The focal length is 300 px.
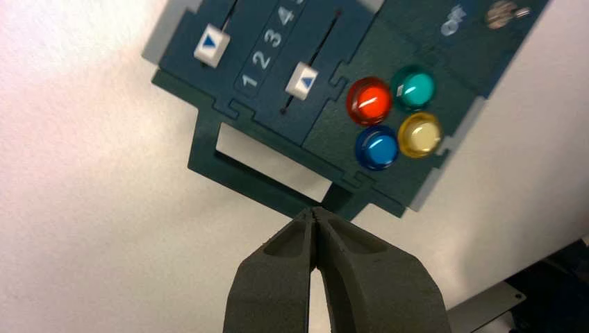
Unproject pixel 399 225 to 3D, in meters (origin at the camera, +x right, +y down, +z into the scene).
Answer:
(0.121, 0.067, 0.345)

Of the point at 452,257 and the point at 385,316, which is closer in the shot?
the point at 385,316

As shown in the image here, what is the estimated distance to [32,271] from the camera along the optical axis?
27.3 centimetres

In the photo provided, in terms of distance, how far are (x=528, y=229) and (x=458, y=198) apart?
0.125 meters

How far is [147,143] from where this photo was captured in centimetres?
27.0

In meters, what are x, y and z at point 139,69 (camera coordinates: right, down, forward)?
(-0.132, -0.084, 0.255)

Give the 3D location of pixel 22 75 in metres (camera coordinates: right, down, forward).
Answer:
(-0.217, -0.074, 0.239)

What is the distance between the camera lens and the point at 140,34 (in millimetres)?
250

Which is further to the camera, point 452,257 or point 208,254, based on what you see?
point 452,257

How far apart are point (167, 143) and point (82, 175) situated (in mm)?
78

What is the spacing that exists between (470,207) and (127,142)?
0.380 metres

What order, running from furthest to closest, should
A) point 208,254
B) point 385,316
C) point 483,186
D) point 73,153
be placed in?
1. point 483,186
2. point 208,254
3. point 73,153
4. point 385,316

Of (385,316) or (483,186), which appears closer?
(385,316)

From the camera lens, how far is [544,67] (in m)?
0.339

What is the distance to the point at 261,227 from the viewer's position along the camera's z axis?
31.0 centimetres

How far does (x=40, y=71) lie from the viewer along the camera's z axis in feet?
0.790

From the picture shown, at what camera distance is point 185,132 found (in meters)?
0.274

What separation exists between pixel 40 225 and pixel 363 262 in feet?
1.006

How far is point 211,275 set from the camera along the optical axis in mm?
310

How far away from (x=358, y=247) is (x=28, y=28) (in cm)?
29.8

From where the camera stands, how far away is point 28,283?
27.4 cm

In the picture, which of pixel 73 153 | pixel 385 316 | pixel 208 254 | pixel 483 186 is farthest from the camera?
pixel 483 186

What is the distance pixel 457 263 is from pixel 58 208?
438mm
